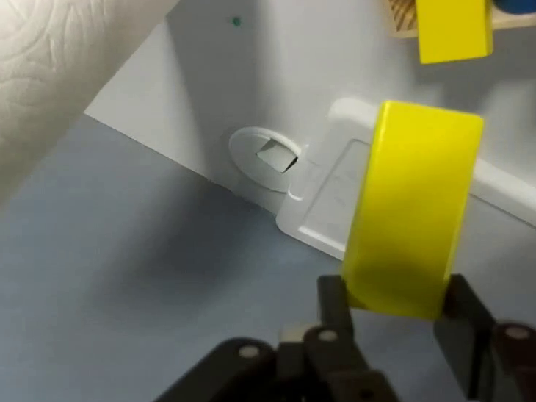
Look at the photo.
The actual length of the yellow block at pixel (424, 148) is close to 0.061 m.
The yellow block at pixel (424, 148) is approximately 0.031 m in width.
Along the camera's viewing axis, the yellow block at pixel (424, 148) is 0.154 m out.
